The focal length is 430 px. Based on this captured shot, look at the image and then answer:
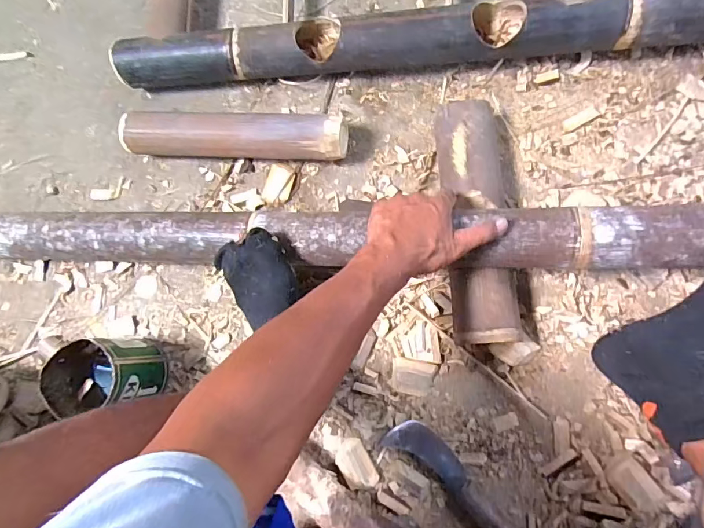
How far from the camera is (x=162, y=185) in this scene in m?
0.669

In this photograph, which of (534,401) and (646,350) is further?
(534,401)

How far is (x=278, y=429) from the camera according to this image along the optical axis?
11.06 inches

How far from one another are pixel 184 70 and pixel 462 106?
0.393 m

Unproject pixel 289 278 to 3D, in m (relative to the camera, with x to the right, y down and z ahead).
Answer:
(-0.075, 0.018, 0.522)

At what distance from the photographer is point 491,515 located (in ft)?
1.740

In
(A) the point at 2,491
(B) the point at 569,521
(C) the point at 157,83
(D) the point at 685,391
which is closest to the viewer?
(A) the point at 2,491

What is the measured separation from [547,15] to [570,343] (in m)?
0.404

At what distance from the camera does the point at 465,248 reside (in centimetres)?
45.3

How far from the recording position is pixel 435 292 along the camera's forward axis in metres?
0.585

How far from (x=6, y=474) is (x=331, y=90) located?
56.2 cm

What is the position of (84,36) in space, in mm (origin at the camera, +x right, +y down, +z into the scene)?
(-422, -359, 683)

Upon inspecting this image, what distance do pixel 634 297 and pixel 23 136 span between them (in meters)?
0.943

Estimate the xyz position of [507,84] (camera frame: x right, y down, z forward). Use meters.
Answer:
(0.213, -0.247, 0.595)

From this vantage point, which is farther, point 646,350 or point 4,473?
point 646,350

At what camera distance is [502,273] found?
1.712ft

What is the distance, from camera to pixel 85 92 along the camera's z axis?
2.219 ft

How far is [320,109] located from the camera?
0.632m

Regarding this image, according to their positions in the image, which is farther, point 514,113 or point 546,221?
point 514,113

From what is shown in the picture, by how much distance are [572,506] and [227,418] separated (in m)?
0.484

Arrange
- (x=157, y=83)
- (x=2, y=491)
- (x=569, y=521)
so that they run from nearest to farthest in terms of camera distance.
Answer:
(x=2, y=491) → (x=569, y=521) → (x=157, y=83)

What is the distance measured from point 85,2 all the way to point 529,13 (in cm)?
68.8

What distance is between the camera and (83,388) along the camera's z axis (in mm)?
562
